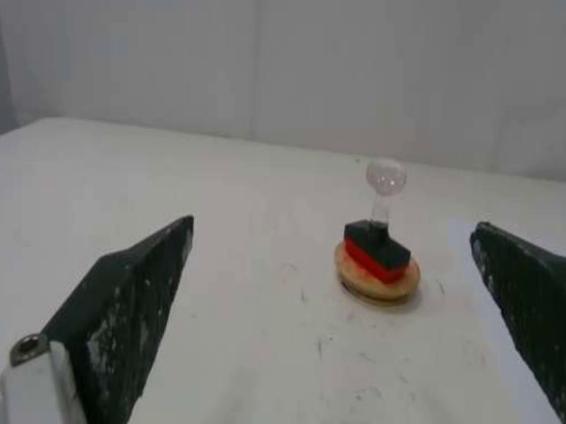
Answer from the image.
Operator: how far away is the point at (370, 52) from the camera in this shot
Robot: about 58.6 cm
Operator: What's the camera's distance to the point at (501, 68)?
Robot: about 56.8 cm
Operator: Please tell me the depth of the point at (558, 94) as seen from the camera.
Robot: about 56.7 cm
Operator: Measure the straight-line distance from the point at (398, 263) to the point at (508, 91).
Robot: about 41.5 cm
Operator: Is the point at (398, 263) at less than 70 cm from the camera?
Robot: yep
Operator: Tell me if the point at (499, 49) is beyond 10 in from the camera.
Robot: yep
